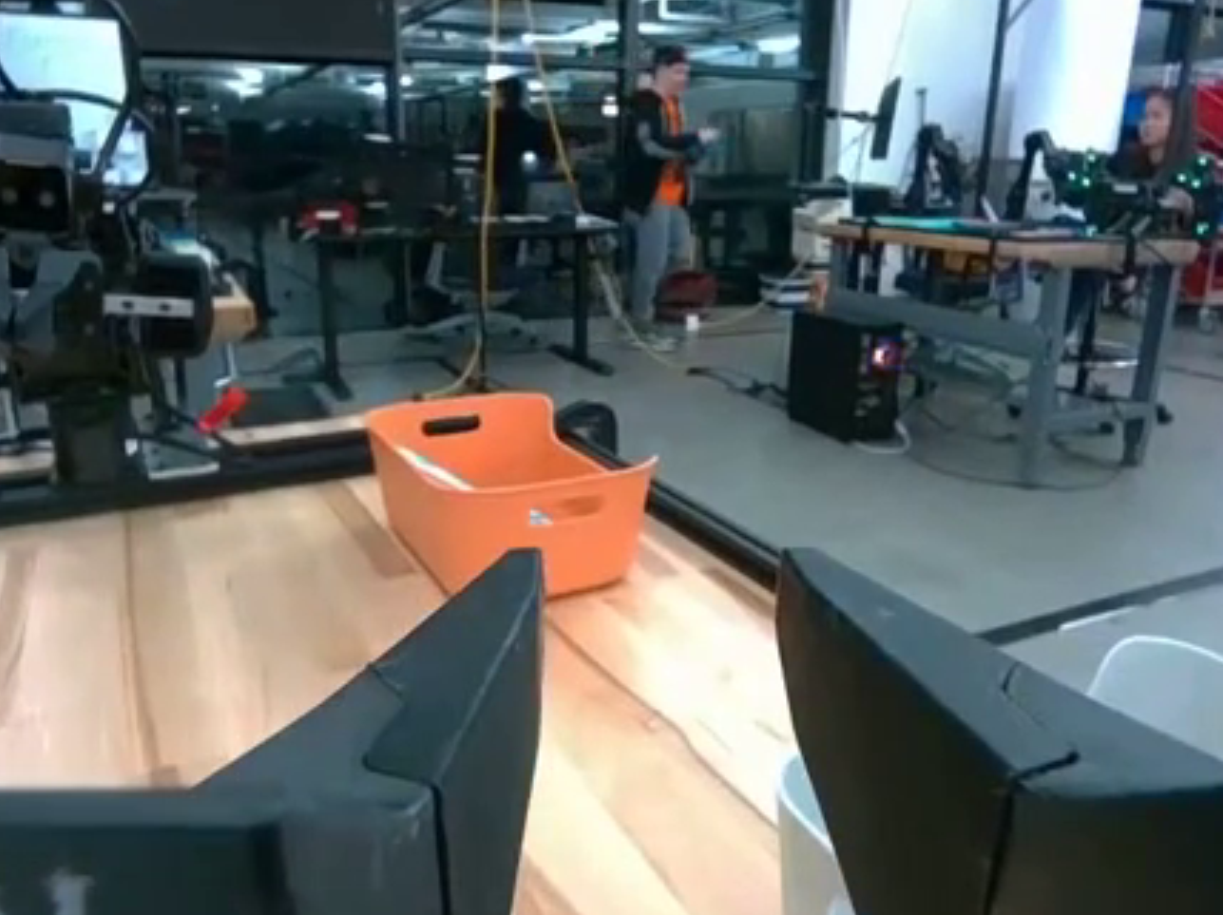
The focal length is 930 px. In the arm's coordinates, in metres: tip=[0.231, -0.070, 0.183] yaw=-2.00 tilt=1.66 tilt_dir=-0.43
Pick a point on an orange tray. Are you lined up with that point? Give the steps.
Orange tray: pixel (577, 511)
Where the gripper would land if lowered vertically: below the image
Error right in the image ≈ -0.015 m
Error up in the image ≈ 0.400 m
Image right, in the arm's axes = (cos(yaw), sin(yaw)) = (cos(-2.00), sin(-2.00)) = (-0.416, -0.909)
Image up, in the arm's axes = (-sin(yaw), cos(yaw)) = (0.909, -0.416)
Move = error right × image right + error up × image up = -0.015 × (-0.416, -0.909) + 0.400 × (0.909, -0.416) = (0.370, -0.153) m
New position = tip + move = (0.231, -0.070) + (0.370, -0.153) = (0.601, -0.223) m
Distance to move = √(0.370² + (-0.153)²) = 0.400 m
Lined up (within 0.02 m)? 0.400 ≥ 0.02, so no
